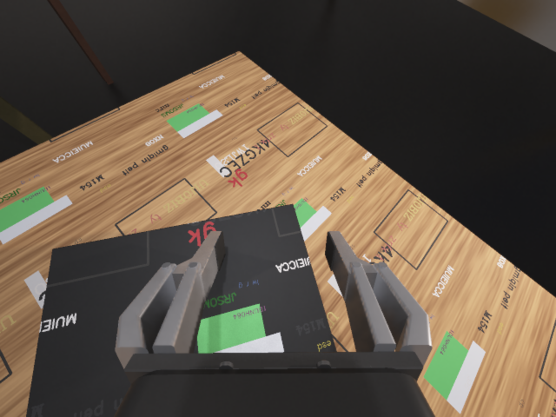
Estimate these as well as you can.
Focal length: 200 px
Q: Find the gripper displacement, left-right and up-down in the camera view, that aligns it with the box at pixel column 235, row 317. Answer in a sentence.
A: Jog 3.0 centimetres left and 4.9 centimetres down.
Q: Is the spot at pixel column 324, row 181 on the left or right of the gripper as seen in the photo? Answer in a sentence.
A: Pretty sure it's right.
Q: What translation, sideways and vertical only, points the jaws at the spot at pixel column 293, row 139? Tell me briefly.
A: 2.9 centimetres right and 5.9 centimetres up.
